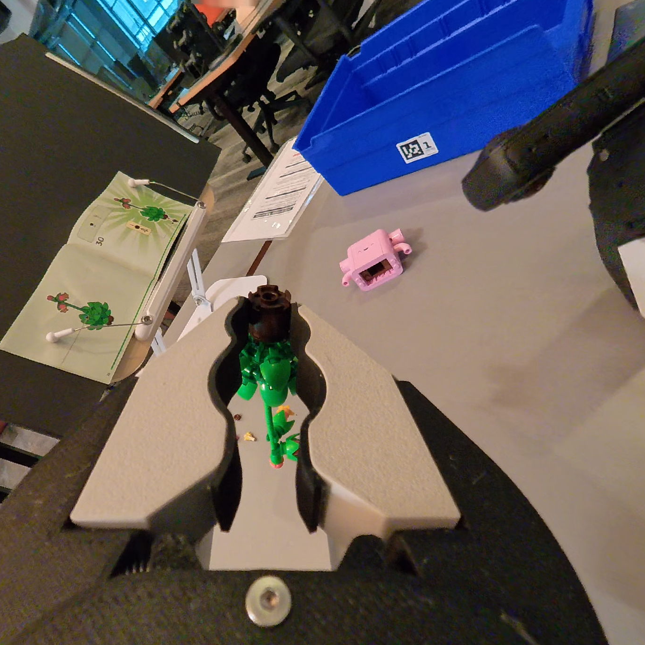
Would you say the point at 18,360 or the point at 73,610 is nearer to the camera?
the point at 73,610

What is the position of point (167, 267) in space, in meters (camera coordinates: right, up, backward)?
(-0.184, 0.063, -0.430)

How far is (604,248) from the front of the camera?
26.0 cm

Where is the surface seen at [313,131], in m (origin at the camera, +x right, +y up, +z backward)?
(-0.017, 0.265, -0.550)

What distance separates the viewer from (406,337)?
36.8cm

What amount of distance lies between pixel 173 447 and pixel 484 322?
1.007 feet

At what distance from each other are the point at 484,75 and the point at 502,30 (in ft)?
0.668

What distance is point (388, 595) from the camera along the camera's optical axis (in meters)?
0.050

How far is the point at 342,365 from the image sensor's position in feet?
0.333

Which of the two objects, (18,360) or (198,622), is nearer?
(198,622)

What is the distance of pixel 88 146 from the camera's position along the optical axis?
1.465 ft

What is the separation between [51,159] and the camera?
41.3 cm

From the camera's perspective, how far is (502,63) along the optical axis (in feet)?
1.229

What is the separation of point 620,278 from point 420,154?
296 millimetres

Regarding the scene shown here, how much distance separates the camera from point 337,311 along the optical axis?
441mm

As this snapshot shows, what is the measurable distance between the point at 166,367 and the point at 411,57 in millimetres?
644

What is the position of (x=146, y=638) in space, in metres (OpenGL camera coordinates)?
(-0.022, -0.039, -0.042)

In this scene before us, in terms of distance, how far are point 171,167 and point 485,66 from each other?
37.3 cm

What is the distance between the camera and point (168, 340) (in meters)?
0.651
